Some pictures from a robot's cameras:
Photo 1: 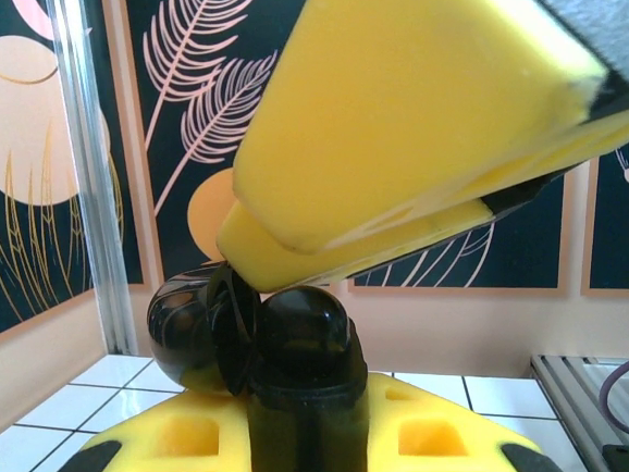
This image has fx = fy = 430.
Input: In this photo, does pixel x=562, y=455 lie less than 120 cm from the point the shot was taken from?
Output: yes
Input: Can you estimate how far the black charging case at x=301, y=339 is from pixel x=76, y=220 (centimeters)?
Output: 78.4 cm
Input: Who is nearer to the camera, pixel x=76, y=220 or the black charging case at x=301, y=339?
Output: the black charging case at x=301, y=339
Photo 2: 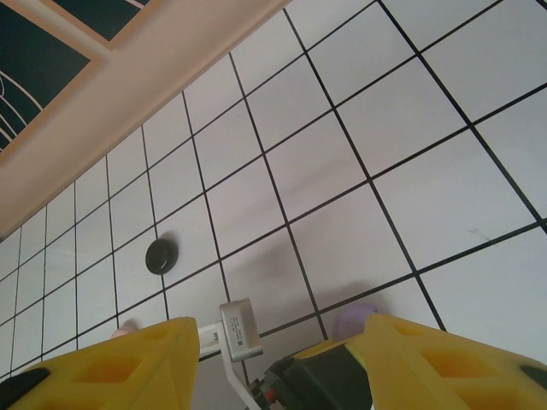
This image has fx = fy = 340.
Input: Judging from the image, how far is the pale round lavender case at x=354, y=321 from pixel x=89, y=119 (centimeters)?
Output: 55.3 cm
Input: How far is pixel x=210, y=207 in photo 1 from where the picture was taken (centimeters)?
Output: 73.7 cm
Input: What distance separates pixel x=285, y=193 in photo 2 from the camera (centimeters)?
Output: 38.6 cm
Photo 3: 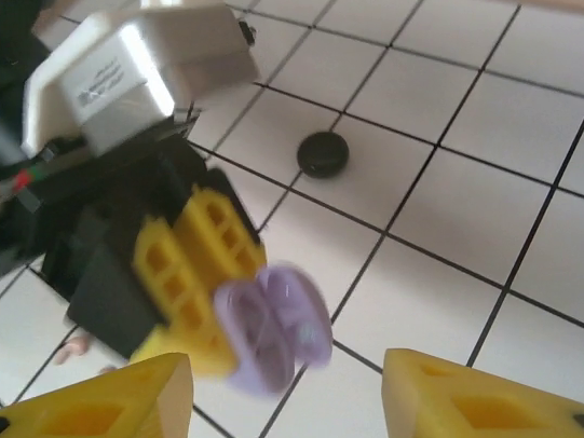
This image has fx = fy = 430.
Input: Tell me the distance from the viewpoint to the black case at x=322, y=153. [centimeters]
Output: 39.1 cm
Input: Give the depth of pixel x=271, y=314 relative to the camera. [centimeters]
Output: 16.8 cm
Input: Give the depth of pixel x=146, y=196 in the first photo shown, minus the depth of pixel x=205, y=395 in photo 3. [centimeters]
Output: 42.3 cm
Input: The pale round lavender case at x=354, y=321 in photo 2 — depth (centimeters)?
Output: 28.9 cm
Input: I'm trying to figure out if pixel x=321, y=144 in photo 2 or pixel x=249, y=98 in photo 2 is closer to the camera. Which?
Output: pixel x=321, y=144 in photo 2
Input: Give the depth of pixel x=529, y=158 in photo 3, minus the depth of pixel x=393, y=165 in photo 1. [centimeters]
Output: 32.1 cm
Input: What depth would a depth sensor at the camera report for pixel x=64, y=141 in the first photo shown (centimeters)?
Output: 70.8 cm
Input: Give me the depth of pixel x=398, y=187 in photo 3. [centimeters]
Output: 38.2 cm
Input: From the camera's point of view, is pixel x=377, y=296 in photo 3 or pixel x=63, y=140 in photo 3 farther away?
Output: pixel x=377, y=296 in photo 3
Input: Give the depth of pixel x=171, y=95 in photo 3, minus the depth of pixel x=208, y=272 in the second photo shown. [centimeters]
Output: -31.8 cm
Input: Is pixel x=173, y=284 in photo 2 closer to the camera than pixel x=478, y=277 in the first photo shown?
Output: yes
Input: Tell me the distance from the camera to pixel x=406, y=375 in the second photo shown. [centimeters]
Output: 6.5 cm
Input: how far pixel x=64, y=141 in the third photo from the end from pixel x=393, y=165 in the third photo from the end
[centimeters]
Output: 80.1 cm
